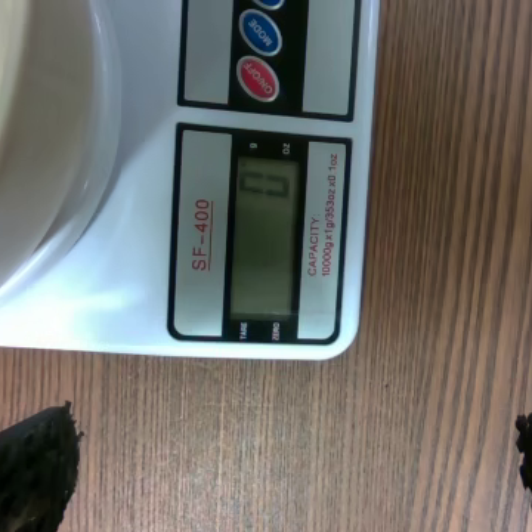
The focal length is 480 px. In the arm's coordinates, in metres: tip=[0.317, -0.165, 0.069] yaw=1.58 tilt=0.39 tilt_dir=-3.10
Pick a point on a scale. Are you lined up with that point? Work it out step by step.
Scale: at (210, 271)
Where the gripper would land: (310, 356)
Gap right in the picture ≈ -0.033 m
Gap up in the picture ≈ 0.028 m
Picture right, in the arm's axes = (cos(yaw), sin(yaw)) = (cos(1.58), sin(1.58)) = (-0.009, 1.000)
Picture up, in the arm's axes = (-sin(yaw), cos(yaw)) = (-1.000, -0.009)
Move = gap right · picture right + gap up · picture up = -0.033 · (-0.009, 1.000) + 0.028 · (-1.000, -0.009) = (-0.028, -0.033) m
Target = tip + move = (0.317, -0.165) + (-0.028, -0.033) = (0.289, -0.198) m
Length of the move = √((-0.028)² + (-0.033)²) = 0.043 m
Lined up (within 0.02 m)? 0.043 ≥ 0.02, so no
